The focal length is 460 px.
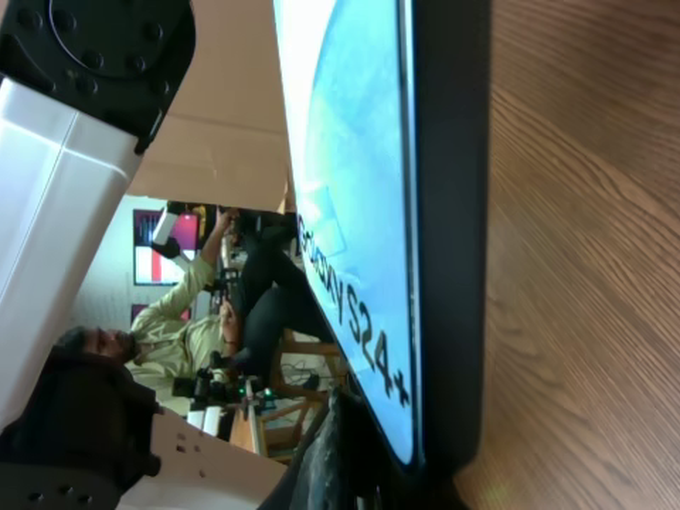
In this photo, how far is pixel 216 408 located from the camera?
6.435ft

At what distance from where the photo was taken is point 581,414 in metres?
0.340

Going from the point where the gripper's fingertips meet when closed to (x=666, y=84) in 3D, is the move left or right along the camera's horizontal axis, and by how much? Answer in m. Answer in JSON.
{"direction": "right", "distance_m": 0.210}

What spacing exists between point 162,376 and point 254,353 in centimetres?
41.5

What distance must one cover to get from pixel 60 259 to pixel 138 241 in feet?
11.182

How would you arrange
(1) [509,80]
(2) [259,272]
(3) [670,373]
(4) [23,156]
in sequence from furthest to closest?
(2) [259,272] > (1) [509,80] > (3) [670,373] > (4) [23,156]

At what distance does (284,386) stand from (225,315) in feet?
1.421

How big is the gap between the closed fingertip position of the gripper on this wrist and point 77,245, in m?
0.182

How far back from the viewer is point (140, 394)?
34.9 centimetres

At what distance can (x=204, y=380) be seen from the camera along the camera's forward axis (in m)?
1.907

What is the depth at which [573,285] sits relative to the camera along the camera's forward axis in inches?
13.98

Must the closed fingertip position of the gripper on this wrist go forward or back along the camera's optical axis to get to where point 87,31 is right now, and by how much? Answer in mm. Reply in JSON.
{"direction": "forward", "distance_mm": 85}

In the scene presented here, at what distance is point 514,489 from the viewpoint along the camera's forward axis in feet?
1.338

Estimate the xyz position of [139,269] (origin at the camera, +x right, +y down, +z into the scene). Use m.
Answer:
(-1.435, 0.107, 3.444)

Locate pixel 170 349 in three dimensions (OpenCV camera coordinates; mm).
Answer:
(-786, 441, 2226)

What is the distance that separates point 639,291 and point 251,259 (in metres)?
2.204

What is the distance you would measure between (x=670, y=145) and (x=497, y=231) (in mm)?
183

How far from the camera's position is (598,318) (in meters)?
0.330

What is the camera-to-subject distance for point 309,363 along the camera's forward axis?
2.907 m

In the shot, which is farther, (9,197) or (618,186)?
(618,186)

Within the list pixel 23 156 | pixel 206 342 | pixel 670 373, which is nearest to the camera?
pixel 23 156

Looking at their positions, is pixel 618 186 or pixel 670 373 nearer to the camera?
pixel 670 373

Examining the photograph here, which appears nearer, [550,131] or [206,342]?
[550,131]

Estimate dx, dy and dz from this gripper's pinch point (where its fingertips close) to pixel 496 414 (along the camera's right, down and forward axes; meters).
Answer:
(0.145, 0.121, 0.342)

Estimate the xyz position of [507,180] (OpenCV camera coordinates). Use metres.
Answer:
(0.164, -0.073, 0.437)

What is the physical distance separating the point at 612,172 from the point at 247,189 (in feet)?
2.117

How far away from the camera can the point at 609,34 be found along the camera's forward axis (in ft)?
1.086
